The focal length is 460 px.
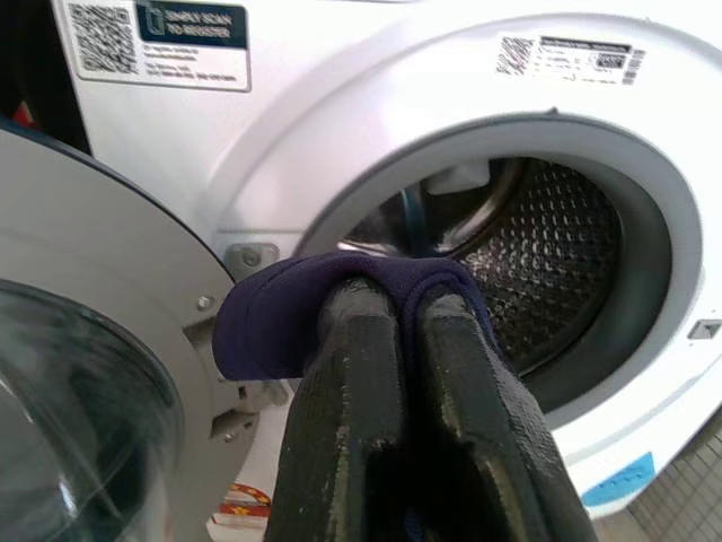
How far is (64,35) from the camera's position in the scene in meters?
0.222

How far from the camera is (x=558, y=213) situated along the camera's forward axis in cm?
51.1

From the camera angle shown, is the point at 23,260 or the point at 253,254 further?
the point at 253,254

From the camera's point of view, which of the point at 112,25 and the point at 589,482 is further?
the point at 589,482

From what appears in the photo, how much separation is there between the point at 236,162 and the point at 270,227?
0.050 metres

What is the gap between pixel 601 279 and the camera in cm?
44.9

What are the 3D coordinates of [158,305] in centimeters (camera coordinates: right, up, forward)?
(-11.4, -2.2, 25.0)

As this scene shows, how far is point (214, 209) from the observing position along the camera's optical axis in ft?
0.906

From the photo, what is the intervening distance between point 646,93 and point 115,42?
0.302 meters

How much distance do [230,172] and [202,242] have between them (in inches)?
1.73

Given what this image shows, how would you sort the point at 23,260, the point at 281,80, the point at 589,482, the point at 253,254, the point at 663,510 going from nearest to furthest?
the point at 23,260 < the point at 281,80 < the point at 253,254 < the point at 589,482 < the point at 663,510

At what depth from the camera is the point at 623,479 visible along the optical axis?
53.4 centimetres

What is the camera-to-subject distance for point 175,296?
256 millimetres

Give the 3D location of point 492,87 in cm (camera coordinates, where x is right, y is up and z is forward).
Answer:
(7.5, 10.5, 26.8)

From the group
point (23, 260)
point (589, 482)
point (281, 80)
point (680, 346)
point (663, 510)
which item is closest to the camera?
point (23, 260)

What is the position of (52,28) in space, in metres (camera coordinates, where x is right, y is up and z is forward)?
(-0.155, 0.116, 0.224)

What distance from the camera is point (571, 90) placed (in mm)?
275

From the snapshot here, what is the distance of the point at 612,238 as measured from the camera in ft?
1.376

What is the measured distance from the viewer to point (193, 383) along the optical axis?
0.292 m

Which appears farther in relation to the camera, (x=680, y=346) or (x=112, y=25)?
(x=680, y=346)

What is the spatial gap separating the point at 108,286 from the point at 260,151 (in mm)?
108

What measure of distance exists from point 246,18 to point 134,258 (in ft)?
0.430
